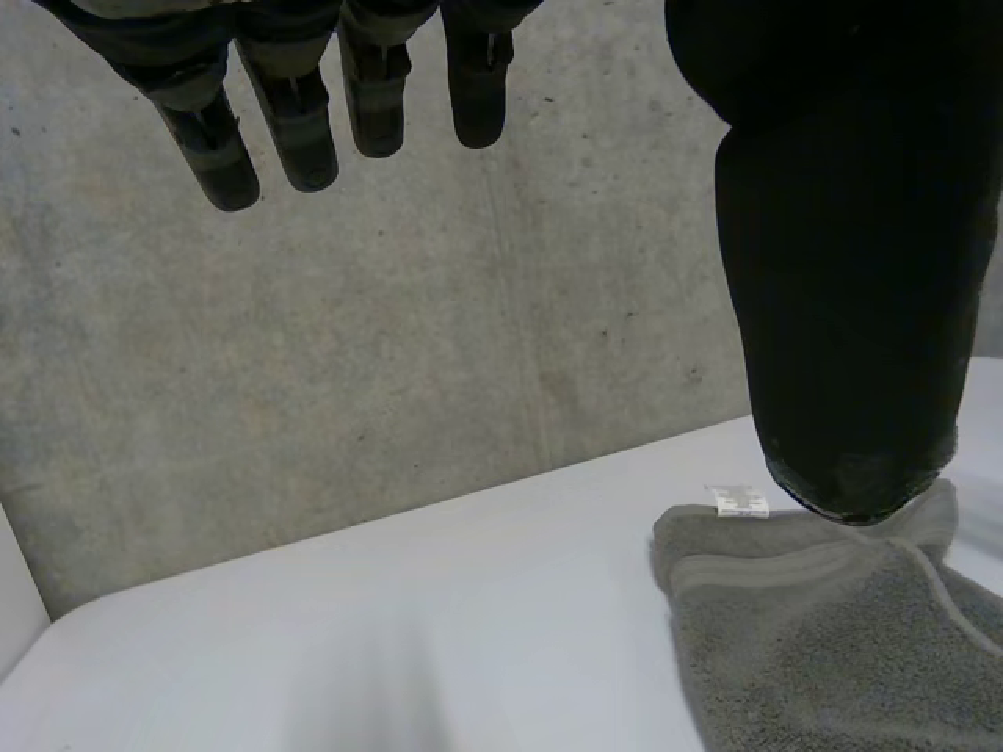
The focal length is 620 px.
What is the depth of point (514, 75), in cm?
66.9
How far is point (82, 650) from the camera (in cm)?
56.9
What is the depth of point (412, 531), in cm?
67.6
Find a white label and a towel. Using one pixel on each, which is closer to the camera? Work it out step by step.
White label: pixel (737, 500), depth: about 52.4 cm
Towel: pixel (831, 638), depth: about 37.4 cm
Depths: 37.4 < 52.4
Closer to the camera: towel
